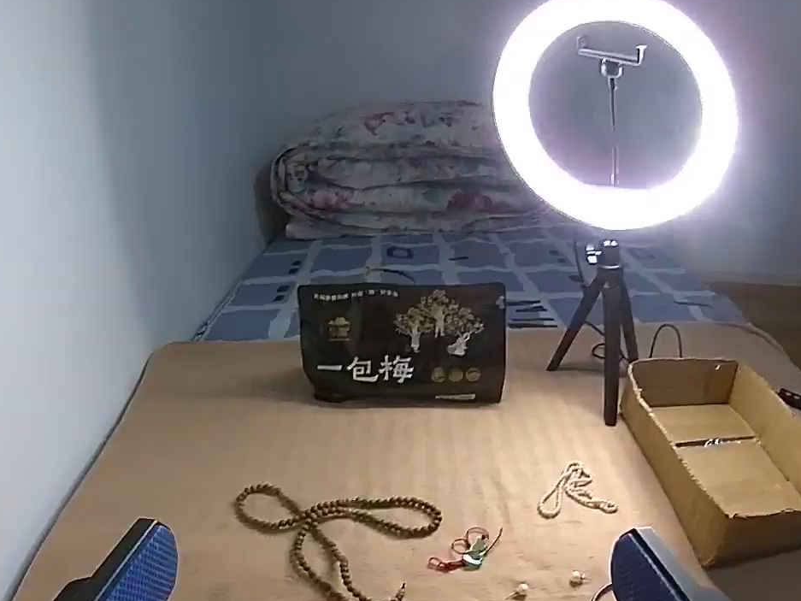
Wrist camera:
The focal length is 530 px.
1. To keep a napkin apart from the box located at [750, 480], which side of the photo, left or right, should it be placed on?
Left
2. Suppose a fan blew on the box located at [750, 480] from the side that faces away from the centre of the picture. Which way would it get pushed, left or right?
Left
